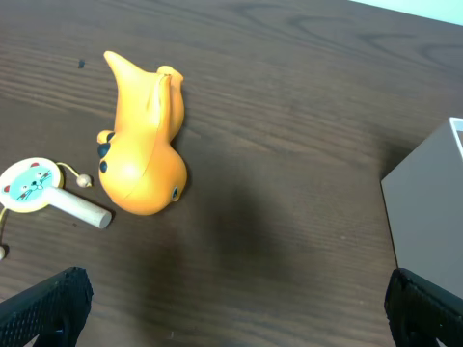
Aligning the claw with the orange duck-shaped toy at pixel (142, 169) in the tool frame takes 6.5 centimetres to the left and 2.4 centimetres down.
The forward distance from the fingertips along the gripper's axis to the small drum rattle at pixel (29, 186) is 15.9 centimetres.
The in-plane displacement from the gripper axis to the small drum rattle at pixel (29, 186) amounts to 17.1 centimetres to the left and 5.2 centimetres down.
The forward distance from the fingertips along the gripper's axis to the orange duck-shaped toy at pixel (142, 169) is 13.2 centimetres.
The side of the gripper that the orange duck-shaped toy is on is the left.
